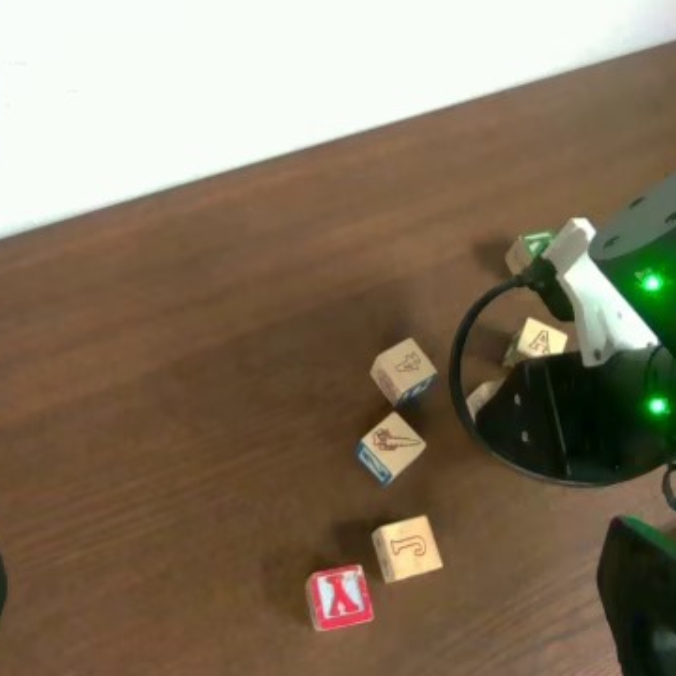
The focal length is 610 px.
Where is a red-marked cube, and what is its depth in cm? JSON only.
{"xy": [338, 599], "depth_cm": 33.8}
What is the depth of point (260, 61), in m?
0.439
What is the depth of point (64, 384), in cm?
41.7
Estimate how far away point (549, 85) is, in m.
0.599
